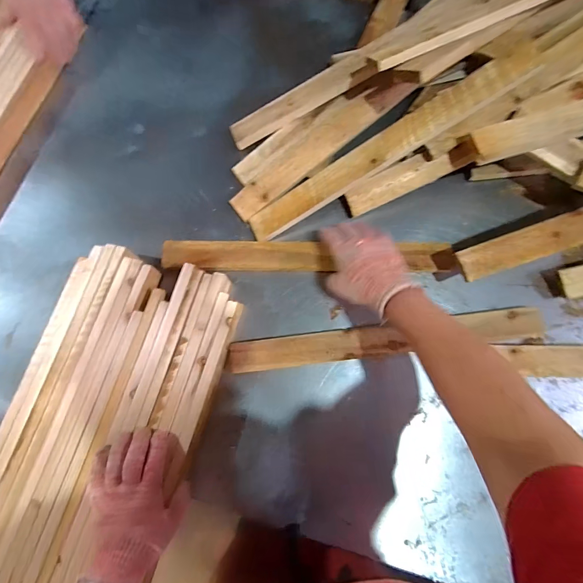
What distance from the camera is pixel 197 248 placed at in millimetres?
561

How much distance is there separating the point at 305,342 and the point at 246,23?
0.702 m

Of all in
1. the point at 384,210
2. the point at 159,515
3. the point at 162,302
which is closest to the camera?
the point at 159,515

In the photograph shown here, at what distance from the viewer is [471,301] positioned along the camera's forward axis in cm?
56.5

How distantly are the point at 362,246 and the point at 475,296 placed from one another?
9.74 inches

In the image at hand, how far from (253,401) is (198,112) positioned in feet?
1.870

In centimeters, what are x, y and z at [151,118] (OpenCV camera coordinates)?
(-28.0, -34.7, 65.3)

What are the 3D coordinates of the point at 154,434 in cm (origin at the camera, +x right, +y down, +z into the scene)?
(-19.4, 20.3, 46.1)

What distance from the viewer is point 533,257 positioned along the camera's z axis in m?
0.475

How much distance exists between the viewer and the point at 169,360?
0.494 meters

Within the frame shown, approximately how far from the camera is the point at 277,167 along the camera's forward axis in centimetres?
58.6

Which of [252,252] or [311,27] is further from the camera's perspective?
[311,27]

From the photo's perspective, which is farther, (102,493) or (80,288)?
(80,288)

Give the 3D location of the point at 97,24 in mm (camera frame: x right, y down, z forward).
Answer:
(-412, -567, 691)

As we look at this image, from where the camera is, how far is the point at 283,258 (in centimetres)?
55.9

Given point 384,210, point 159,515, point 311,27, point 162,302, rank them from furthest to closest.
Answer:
point 311,27, point 384,210, point 162,302, point 159,515

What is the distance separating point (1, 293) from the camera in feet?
1.898

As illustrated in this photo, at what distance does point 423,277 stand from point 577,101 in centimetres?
36.4

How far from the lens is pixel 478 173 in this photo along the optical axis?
0.598m

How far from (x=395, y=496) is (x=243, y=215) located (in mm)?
520

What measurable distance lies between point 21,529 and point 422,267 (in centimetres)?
70.8

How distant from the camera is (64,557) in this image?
44.4cm
